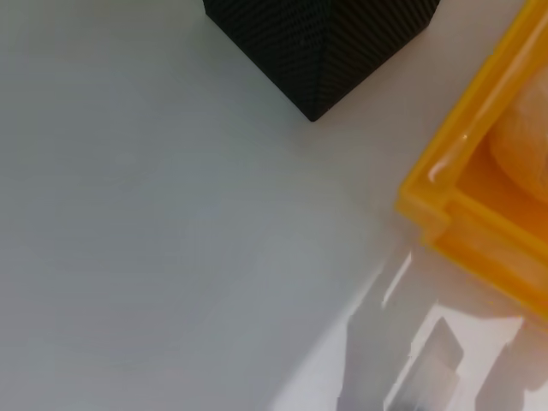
distance from camera to pixel <59, 47> (cm): 22.7
distance from camera to pixel <32, 236> (cm): 20.5
distance from camera to pixel <259, 151> (cm): 21.5
distance from camera to pixel <368, 270> (cm): 20.1
distance from camera to pixel <320, 383> (cm): 19.0
